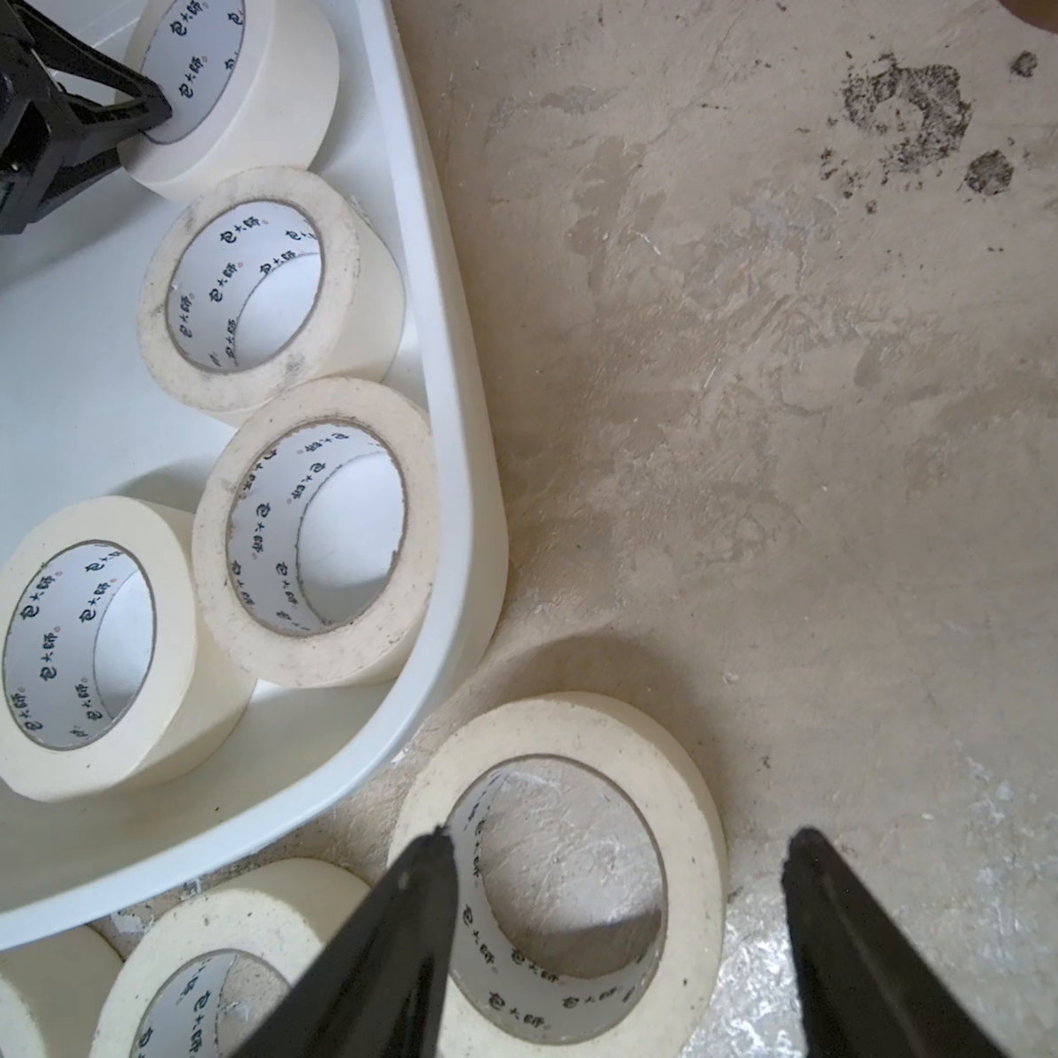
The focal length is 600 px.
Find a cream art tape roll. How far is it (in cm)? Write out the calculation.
Location: (271, 248)
Edges: (137, 332), (387, 251)
Apparent size = sqrt((387 - 137)^2 + (332 - 251)^2) = 263 px
Physical size: about 12.0 cm
Distance = focal length * physical size / apparent size = 600 * 12.0 / 263 = 27.4 cm
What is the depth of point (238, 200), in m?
0.27
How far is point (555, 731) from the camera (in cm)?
20.1
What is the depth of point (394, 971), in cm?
7.4
